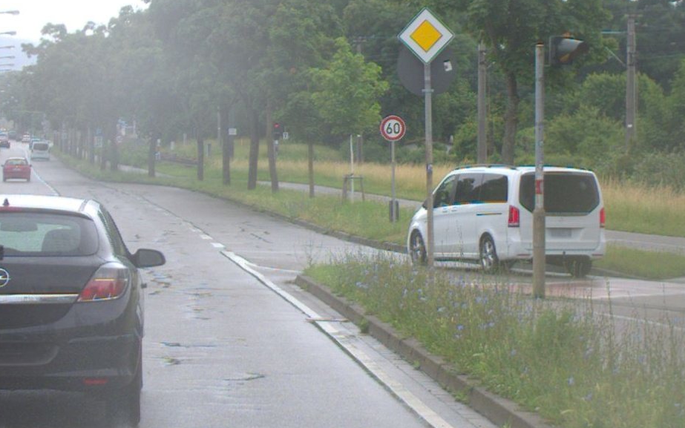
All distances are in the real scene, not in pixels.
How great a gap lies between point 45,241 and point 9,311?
45cm

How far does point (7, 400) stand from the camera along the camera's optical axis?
47.1 feet

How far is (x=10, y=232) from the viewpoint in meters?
14.4

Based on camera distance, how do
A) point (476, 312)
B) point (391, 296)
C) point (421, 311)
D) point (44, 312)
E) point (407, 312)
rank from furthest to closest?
point (391, 296) → point (407, 312) → point (421, 311) → point (476, 312) → point (44, 312)

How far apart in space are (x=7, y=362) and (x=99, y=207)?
40.2 inches

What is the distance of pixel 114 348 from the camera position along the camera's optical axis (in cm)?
1443

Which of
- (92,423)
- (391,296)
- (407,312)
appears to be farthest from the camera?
(391,296)

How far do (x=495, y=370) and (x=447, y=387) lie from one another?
2.31 feet

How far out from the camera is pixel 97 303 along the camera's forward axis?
1449cm

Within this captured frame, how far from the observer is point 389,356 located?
74.1 ft

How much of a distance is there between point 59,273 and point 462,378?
19.3 feet

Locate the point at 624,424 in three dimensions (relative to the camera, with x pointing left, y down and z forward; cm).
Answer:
(-150, 111, 1361)

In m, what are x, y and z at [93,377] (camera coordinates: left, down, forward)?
(1.41, 0.92, 14.42)

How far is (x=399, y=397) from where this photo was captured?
1841 centimetres

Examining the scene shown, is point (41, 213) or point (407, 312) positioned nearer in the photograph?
point (41, 213)

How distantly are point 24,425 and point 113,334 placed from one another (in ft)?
2.40

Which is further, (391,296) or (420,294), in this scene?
(391,296)

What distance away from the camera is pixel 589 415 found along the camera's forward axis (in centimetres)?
1447

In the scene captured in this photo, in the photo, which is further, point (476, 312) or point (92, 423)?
point (476, 312)

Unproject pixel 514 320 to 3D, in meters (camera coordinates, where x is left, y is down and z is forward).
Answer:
(-1.27, 0.78, 18.86)

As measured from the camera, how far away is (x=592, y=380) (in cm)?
1520

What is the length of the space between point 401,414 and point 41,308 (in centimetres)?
351

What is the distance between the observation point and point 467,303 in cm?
2189
